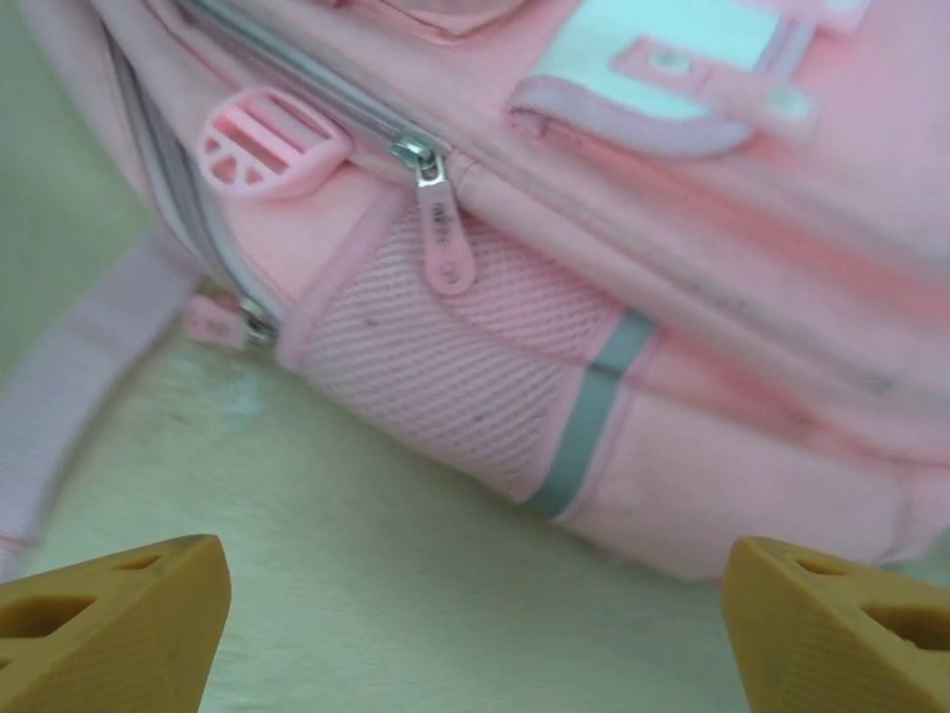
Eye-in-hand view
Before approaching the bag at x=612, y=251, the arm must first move 36 mm right and 26 mm up.
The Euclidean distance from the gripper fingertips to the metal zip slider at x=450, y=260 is 88 mm.
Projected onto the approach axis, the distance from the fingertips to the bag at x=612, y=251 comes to 84 mm.
